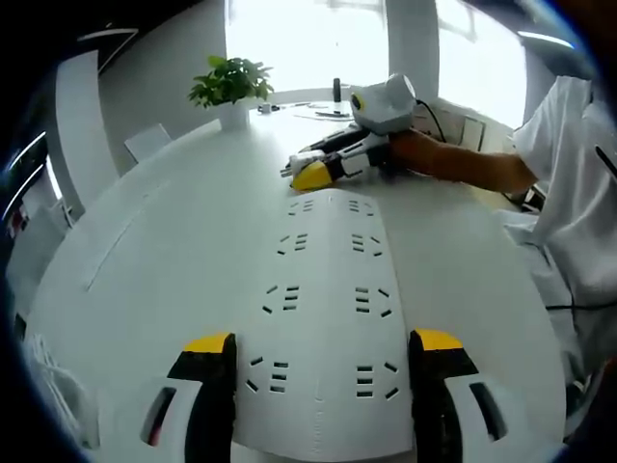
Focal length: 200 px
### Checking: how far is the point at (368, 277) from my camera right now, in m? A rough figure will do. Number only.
0.12

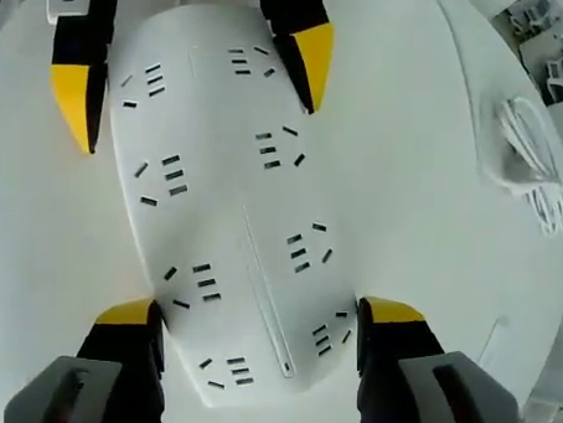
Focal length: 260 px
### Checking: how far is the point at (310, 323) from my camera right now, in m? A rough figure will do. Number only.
0.11

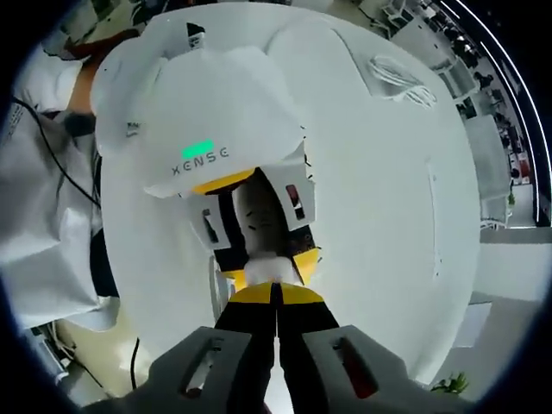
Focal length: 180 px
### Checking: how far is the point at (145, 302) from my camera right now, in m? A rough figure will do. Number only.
0.16

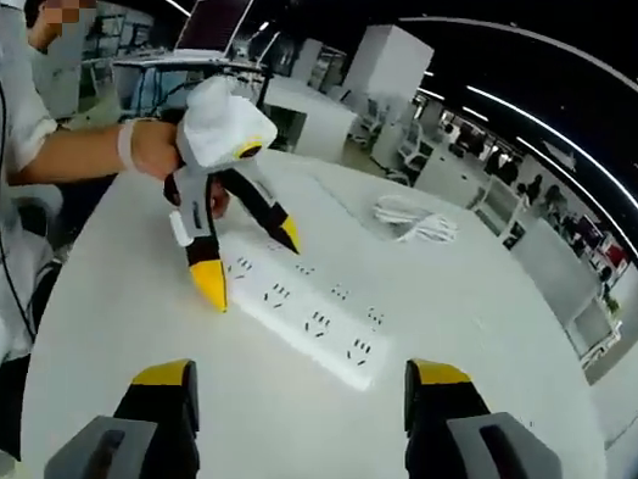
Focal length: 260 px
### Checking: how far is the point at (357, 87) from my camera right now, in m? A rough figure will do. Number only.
4.02

